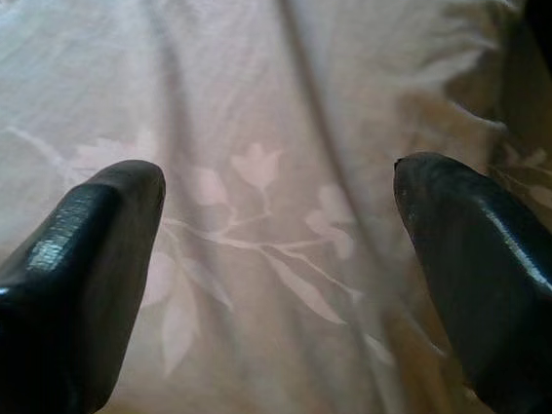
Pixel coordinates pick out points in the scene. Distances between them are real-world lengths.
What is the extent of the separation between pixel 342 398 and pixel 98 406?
0.358 ft

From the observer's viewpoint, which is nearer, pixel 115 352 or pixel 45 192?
pixel 115 352

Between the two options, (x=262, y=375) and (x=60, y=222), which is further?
(x=262, y=375)

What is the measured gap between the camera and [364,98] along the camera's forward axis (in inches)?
7.87

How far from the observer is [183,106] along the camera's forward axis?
0.656 feet

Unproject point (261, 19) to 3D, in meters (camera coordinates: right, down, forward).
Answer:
(-0.008, -0.107, 0.221)

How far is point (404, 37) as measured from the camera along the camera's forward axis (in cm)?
21.5

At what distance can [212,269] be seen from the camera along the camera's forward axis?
17.4 centimetres

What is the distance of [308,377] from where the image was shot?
0.509ft

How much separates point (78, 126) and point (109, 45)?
0.175 ft

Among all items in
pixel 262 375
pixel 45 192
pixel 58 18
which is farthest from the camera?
pixel 58 18

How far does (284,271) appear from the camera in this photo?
0.574 ft

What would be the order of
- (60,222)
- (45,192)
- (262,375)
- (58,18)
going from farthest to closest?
(58,18) → (45,192) → (262,375) → (60,222)

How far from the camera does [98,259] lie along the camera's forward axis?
0.201ft

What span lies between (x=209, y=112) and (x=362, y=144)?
7.9cm

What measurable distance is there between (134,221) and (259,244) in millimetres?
107

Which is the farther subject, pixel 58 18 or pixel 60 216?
pixel 58 18

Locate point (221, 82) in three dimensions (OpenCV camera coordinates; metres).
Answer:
(-0.029, -0.065, 0.203)

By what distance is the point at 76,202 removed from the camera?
0.07m

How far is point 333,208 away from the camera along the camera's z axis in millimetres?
185

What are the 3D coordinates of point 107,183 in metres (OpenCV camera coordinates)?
(-0.032, -0.004, 0.073)

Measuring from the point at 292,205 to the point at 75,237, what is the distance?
13.3 centimetres

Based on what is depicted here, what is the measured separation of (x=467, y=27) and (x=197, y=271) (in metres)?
0.20
